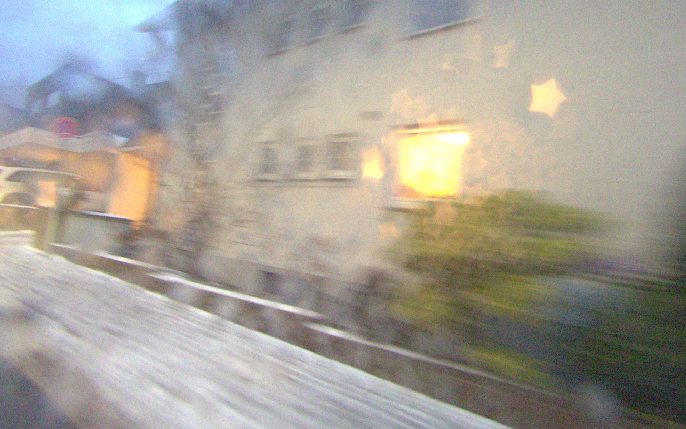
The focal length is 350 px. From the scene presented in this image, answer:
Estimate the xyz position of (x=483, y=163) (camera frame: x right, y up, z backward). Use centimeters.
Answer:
(195, 82, -497)

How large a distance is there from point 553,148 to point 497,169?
0.70 metres

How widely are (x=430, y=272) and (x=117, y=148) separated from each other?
12.6 meters

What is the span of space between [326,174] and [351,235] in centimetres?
125

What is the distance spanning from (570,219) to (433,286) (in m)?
1.31

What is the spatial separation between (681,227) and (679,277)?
35cm

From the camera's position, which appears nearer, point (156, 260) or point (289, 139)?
point (156, 260)

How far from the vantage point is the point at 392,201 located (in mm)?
5845

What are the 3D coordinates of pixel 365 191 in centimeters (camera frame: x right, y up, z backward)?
(36, 53, -608)

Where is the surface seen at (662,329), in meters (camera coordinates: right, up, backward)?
(2.30, -0.73, -2.55)

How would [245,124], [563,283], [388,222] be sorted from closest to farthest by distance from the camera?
[563,283] → [388,222] → [245,124]

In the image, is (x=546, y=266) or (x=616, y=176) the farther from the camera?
(x=616, y=176)

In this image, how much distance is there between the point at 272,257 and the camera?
7258mm

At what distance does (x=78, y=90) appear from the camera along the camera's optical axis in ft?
45.4

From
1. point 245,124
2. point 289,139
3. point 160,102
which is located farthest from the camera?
point 245,124

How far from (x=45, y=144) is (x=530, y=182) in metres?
15.0

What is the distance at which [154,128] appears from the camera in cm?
1617

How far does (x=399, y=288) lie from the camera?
524 centimetres

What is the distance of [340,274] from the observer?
6231mm

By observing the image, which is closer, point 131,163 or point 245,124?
point 245,124

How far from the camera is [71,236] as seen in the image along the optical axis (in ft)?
25.4

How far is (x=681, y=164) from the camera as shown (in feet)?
12.4

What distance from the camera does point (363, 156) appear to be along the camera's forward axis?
616 centimetres
